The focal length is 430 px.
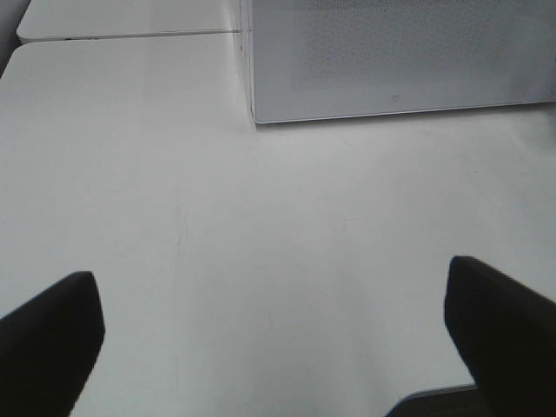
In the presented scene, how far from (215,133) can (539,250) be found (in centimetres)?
38.3

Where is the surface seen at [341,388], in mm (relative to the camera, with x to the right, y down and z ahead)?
(52, 157, 341)

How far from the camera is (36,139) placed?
0.543 metres

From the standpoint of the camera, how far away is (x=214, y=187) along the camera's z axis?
487 millimetres

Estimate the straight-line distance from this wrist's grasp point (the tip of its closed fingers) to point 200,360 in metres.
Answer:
0.268

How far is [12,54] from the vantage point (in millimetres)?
677

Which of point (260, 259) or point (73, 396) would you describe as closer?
point (73, 396)

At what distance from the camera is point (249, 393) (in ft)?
1.114

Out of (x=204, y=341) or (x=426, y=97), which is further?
(x=426, y=97)

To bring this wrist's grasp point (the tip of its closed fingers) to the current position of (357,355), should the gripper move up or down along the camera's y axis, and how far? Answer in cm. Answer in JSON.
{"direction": "down", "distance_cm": 10.7}

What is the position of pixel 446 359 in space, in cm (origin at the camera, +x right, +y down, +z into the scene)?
(14.1, 14.0, 35.7)

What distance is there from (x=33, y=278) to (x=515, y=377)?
1.395 ft

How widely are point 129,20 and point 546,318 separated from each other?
0.794 metres

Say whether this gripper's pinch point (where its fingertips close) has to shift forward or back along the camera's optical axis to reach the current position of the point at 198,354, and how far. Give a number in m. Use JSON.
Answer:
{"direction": "forward", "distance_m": 0.239}

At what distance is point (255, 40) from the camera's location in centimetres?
45.5

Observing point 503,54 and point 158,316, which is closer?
point 158,316

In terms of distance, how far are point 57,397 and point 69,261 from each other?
1.174 ft

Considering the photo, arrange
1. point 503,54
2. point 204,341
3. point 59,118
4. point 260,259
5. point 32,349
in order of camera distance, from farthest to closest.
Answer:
point 59,118 → point 503,54 → point 260,259 → point 204,341 → point 32,349

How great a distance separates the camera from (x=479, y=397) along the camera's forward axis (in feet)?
1.108

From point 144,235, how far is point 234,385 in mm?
178

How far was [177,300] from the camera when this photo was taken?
15.49 inches

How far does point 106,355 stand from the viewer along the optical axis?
36.0 centimetres

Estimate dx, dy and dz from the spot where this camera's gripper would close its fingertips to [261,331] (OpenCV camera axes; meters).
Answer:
(-0.013, 0.091, 0.252)

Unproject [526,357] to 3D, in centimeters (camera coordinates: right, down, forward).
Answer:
(5.1, 3.4, 8.8)

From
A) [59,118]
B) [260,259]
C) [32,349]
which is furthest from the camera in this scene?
[59,118]

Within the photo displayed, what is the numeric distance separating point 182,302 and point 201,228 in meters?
0.085

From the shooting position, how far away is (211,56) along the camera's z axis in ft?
2.197
